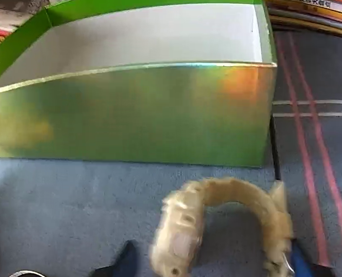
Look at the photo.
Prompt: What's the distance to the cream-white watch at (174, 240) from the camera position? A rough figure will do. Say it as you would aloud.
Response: Nine centimetres.

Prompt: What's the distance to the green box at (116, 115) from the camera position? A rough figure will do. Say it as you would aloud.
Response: Fourteen centimetres.

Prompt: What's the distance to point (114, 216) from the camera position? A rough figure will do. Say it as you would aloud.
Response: Fifteen centimetres.

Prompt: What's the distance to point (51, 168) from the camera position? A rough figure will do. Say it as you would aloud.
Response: Eighteen centimetres.

